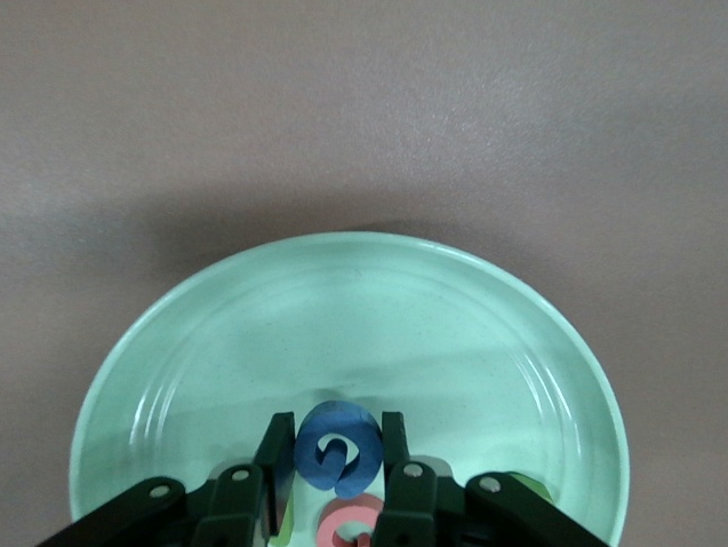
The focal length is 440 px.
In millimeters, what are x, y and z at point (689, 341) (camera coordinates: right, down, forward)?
(130, 27, 174)

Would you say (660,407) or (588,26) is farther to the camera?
(660,407)

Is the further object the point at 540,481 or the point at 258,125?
the point at 540,481

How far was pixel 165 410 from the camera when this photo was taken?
6.67 inches

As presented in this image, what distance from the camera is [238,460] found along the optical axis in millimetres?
177

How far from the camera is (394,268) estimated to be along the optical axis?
156mm

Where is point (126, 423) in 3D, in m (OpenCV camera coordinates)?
(-0.086, 0.055, 0.160)

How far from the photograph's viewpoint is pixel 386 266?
15.6 cm

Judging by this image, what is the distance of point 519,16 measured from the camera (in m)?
0.150

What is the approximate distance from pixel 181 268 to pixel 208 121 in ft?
0.178

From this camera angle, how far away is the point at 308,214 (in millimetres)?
162

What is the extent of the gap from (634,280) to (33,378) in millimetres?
238

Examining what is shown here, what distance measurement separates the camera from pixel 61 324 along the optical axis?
0.554 ft

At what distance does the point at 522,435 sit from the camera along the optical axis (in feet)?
0.573

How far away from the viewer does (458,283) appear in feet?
0.505

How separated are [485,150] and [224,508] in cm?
13.6

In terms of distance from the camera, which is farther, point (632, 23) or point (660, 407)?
point (660, 407)

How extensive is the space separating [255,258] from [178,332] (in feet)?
0.142

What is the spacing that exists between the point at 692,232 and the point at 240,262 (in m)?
0.165

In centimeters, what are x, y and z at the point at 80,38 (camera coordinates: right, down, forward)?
(-9.6, -8.0, 14.9)

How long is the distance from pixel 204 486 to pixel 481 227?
12.4 centimetres
